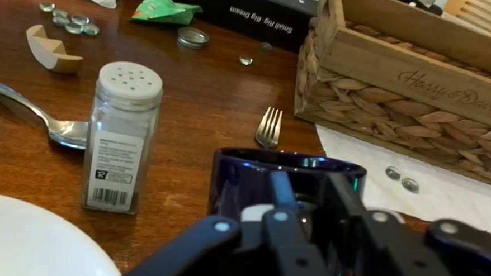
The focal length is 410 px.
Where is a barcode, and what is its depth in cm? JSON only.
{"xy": [113, 197], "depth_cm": 29.7}
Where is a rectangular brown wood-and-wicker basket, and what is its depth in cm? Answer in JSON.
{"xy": [411, 82], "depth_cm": 44.3}
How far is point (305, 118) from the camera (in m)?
0.495
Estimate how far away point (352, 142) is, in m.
0.489
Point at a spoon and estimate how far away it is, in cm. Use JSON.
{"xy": [66, 132], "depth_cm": 34.4}
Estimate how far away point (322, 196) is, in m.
0.165
